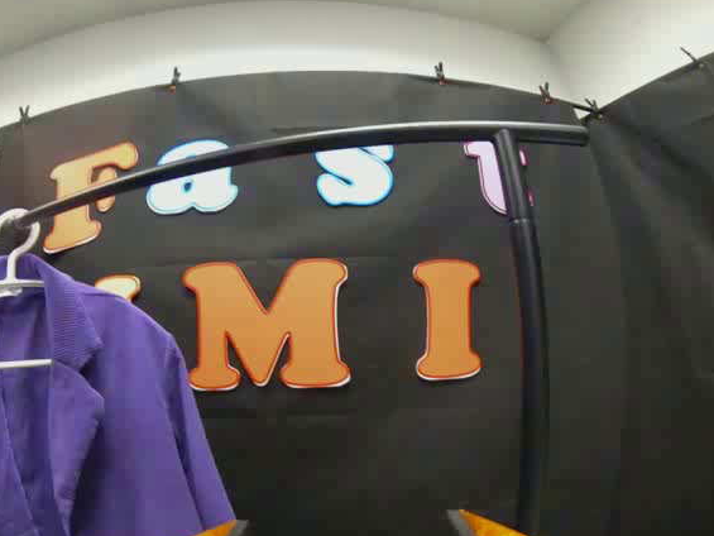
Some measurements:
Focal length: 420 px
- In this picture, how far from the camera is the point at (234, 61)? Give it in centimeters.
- Maybe 121.0 centimeters.
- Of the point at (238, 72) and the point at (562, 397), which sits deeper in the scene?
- the point at (238, 72)
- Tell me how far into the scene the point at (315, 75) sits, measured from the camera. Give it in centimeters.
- Estimated at 116.3 centimeters.
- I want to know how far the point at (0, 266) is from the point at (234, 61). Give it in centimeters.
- Approximately 118.6 centimeters.
